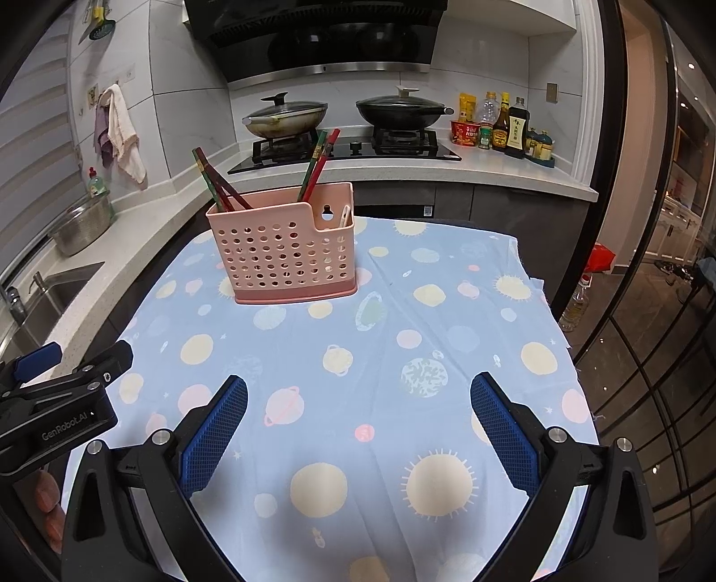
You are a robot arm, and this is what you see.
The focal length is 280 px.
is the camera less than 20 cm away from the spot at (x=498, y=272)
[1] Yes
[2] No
2
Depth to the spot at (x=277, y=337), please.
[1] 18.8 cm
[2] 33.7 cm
2
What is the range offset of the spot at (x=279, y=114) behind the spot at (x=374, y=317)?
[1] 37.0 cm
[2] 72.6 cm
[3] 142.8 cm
1
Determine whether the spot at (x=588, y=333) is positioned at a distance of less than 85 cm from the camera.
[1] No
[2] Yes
1
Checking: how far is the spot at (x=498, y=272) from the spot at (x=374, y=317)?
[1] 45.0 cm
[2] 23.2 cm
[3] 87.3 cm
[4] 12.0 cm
2
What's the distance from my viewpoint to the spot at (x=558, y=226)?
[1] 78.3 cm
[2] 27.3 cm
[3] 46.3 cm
1
